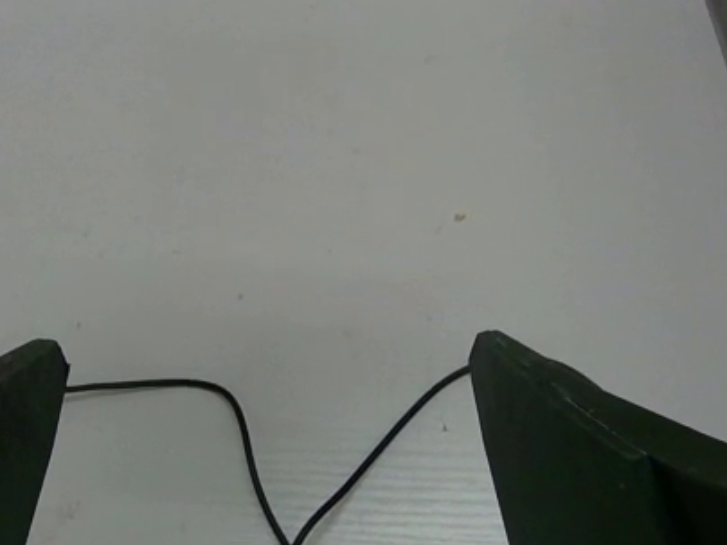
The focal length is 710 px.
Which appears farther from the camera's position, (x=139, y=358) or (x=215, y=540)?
(x=139, y=358)

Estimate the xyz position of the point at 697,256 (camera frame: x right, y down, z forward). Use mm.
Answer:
(176, -9, 395)

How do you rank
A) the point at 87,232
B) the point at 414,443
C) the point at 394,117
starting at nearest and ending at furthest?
the point at 414,443
the point at 87,232
the point at 394,117

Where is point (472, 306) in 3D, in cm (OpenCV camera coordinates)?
(5.5, 1.8, 37.6)

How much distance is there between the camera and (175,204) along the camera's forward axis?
40.7cm

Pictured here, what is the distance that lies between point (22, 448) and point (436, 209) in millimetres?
311

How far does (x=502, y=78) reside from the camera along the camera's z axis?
463 mm

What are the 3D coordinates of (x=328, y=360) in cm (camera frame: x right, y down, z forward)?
(-1.8, 4.4, 35.7)

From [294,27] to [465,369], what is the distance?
27.2 centimetres

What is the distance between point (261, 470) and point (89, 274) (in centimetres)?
14.8

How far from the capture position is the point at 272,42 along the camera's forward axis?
47.9 cm

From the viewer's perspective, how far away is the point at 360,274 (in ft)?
1.260

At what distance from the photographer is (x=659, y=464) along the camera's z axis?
82 mm

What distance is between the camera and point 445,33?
1.592ft

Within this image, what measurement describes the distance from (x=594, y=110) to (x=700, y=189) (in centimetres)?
7.8

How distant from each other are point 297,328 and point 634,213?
0.198 meters

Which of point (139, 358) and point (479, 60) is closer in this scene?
point (139, 358)

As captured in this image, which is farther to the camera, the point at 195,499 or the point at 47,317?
the point at 47,317

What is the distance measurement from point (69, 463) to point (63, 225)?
14.2cm

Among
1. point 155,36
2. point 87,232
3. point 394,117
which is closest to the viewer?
point 87,232

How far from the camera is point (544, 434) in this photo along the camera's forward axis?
0.111 m

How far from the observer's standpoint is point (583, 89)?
0.459 metres

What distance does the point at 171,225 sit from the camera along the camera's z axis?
39.8 centimetres
